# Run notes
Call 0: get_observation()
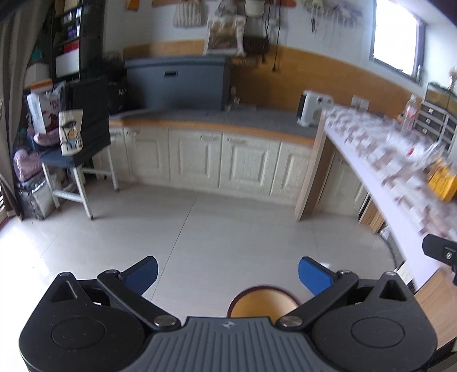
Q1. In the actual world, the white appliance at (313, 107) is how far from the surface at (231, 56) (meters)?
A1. 0.72 metres

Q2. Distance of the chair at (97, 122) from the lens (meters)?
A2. 1.00 metres

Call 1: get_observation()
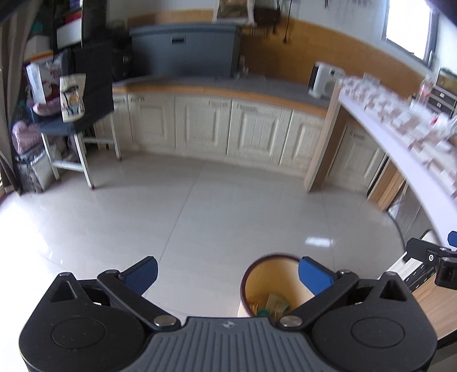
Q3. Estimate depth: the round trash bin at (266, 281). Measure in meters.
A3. 0.71 metres

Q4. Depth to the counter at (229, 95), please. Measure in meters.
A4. 1.06 metres

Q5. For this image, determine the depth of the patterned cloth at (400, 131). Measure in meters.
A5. 0.35 metres

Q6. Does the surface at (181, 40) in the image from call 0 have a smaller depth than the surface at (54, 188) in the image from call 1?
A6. no

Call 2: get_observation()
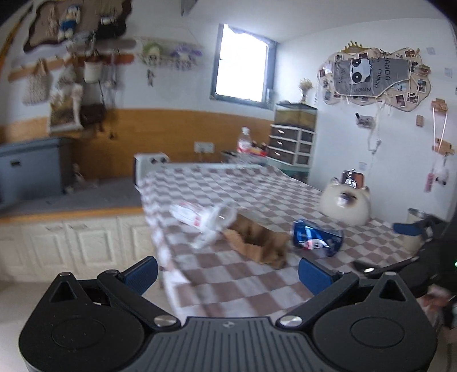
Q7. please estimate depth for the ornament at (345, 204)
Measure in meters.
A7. 0.55 metres

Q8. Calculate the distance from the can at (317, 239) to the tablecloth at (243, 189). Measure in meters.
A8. 0.43 metres

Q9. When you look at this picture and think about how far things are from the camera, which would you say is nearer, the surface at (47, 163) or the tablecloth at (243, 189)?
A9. the tablecloth at (243, 189)

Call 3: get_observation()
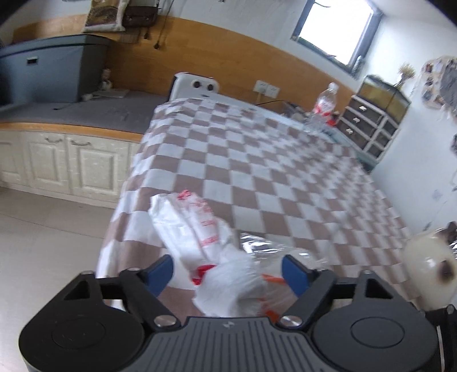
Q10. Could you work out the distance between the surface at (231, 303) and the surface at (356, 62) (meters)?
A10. 1.89 metres

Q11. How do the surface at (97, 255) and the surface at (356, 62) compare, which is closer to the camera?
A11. the surface at (97, 255)

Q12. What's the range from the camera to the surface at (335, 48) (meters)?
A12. 1.12 metres

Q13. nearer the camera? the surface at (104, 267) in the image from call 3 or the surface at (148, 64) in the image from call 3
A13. the surface at (104, 267) in the image from call 3

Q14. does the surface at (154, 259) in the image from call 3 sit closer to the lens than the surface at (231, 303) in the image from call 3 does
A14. no

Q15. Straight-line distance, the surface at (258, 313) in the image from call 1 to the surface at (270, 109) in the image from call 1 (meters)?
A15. 1.02 metres

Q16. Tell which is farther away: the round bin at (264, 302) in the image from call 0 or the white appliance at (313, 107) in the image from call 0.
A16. the white appliance

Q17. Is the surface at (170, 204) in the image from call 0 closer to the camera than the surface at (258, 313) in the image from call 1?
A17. no

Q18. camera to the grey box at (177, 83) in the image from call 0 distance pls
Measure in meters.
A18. 1.21 metres

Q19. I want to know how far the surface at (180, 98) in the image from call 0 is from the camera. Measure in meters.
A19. 1.27 metres

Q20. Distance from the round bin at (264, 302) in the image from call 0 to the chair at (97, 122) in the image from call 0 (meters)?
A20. 1.26 metres

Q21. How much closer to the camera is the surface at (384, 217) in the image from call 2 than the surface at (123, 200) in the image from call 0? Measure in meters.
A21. 0.31 metres

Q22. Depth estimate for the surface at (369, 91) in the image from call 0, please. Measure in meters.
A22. 1.29 metres

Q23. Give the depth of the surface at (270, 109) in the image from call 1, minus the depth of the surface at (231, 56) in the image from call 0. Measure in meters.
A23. -0.20 metres

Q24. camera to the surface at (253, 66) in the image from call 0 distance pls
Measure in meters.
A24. 1.37 metres

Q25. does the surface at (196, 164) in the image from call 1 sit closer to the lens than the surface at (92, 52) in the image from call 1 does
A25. no

